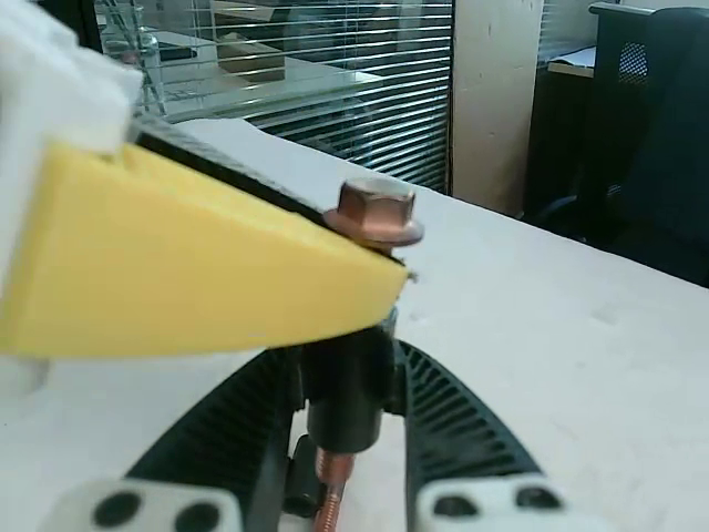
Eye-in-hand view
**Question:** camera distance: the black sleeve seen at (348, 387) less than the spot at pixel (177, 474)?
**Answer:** No

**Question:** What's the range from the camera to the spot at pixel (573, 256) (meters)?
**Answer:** 0.431 meters

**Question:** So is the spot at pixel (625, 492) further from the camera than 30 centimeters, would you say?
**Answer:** No

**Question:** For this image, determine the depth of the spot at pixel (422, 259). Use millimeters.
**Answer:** 416 millimeters

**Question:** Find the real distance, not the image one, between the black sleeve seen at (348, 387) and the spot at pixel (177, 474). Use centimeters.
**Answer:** 4.7 centimeters

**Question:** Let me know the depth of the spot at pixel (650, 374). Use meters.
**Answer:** 0.313 meters

